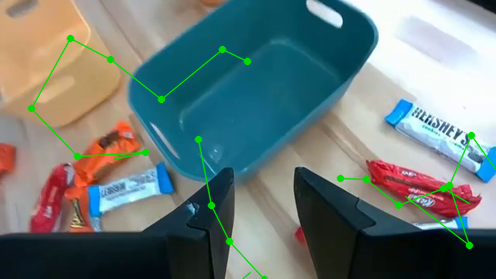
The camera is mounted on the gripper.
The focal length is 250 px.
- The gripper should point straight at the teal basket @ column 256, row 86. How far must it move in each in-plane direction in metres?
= 0.001 left; 0.009 up
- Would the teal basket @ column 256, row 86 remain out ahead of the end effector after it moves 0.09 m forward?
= Yes
